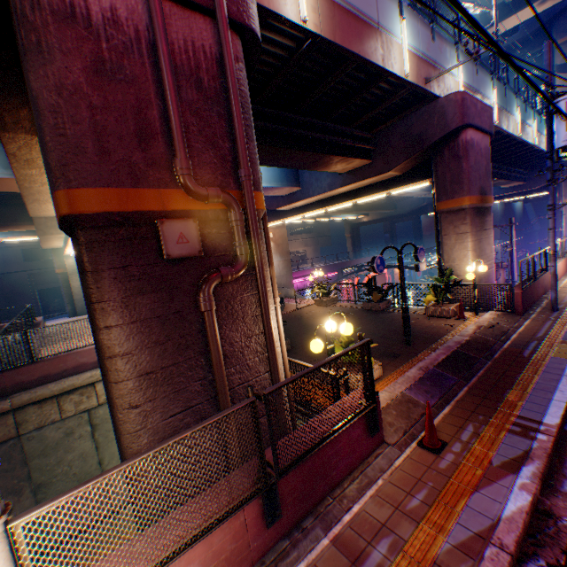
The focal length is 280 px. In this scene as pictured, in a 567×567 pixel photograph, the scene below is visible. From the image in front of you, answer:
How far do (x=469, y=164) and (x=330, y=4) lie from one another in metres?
8.35

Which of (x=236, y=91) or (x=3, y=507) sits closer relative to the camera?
(x=3, y=507)

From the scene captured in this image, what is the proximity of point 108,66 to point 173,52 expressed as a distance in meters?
1.05

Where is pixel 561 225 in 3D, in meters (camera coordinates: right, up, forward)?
(28.89, 6.04, 29.48)

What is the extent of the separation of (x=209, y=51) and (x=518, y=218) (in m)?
66.8

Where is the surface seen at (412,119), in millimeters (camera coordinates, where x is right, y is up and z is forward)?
(5815, 7414, 12789)

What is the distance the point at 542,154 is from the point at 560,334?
2778cm

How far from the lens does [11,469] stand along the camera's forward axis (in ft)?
32.4

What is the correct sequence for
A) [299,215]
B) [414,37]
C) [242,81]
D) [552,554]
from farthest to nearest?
[299,215] > [414,37] > [242,81] > [552,554]

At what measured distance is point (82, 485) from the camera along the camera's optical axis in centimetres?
233

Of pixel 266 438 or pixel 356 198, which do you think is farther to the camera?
pixel 356 198

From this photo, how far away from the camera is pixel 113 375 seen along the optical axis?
403cm

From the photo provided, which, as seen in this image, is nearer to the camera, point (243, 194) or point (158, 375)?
point (158, 375)

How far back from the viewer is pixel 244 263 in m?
4.87

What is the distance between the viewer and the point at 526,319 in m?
11.0

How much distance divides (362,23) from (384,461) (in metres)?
11.6

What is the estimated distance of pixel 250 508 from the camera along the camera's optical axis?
11.7 feet

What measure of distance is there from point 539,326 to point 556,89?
37.7m

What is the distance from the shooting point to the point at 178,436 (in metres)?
2.82

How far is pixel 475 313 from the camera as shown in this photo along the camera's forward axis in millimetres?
11656

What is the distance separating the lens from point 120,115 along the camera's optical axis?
12.9 ft

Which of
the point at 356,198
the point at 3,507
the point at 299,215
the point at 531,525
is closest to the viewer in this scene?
the point at 3,507

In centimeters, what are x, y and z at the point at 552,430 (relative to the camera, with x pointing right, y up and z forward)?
(495, -270, 521)
